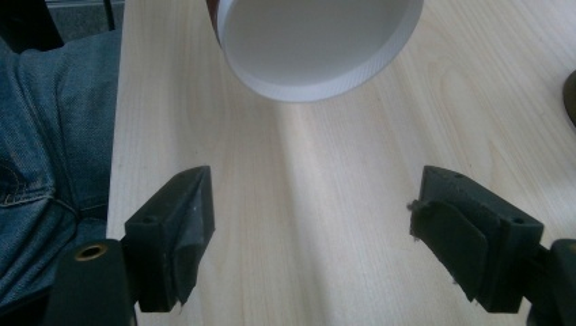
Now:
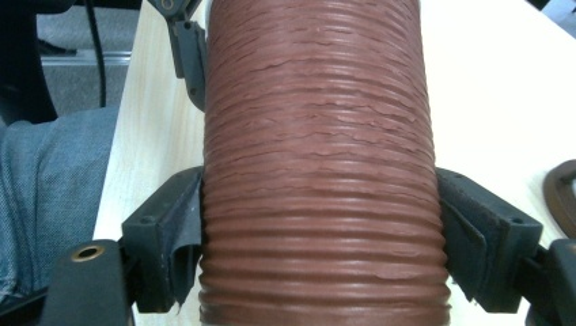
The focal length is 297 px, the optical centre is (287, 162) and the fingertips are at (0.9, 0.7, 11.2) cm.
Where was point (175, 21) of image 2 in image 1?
out of view
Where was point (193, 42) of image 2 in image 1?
out of view
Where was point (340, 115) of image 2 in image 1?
out of view
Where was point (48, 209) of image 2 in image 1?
[72, 129]
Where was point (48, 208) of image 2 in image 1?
[72, 128]
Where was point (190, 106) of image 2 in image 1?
[193, 20]
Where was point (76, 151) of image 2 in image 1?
[89, 74]
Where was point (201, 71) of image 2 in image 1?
out of view
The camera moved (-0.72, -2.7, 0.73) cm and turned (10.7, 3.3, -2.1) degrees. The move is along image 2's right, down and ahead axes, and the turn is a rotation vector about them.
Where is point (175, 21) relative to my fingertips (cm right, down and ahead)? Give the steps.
Same point in image 1: out of view, so can't triangulate
Depth by eye ≈ 13.1 cm
Right of the camera = (x − centre x) × depth / focal length = (175 − 287) × 13.1 / 297 = -4.9 cm
Down from the camera = (y − centre y) × depth / focal length = (21 − 162) × 13.1 / 297 = -6.2 cm
Offset = (right, down, depth) − fingertips = (-4.9, -6.2, 13.1) − (0.9, 0.7, 11.2) = (-5.8, -6.9, 1.9) cm
Between the fingers? no
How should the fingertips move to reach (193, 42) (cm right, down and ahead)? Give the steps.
Same point in image 1: out of view, so can't triangulate
Depth by eye ≈ 13.1 cm
Right of the camera = (x − centre x) × depth / focal length = (193 − 287) × 13.1 / 297 = -4.1 cm
Down from the camera = (y − centre y) × depth / focal length = (42 − 162) × 13.1 / 297 = -5.3 cm
Offset = (right, down, depth) − fingertips = (-4.1, -5.3, 13.1) − (0.9, 0.7, 11.2) = (-5.0, -6.0, 1.9) cm
Between the fingers? no
